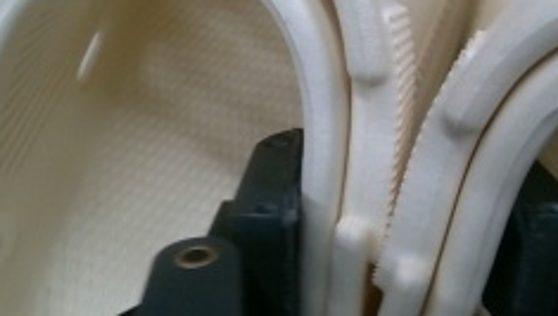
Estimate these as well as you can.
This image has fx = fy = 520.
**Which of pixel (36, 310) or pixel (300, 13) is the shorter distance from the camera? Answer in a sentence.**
Pixel (300, 13) is closest.

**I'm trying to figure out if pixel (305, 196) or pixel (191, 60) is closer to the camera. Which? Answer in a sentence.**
Pixel (305, 196) is closer.

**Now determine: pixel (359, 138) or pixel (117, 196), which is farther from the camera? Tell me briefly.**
pixel (117, 196)

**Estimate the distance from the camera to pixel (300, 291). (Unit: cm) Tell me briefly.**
Somewhere near 9 cm.

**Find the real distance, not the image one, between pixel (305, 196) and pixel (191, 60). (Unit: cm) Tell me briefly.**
roughly 11 cm

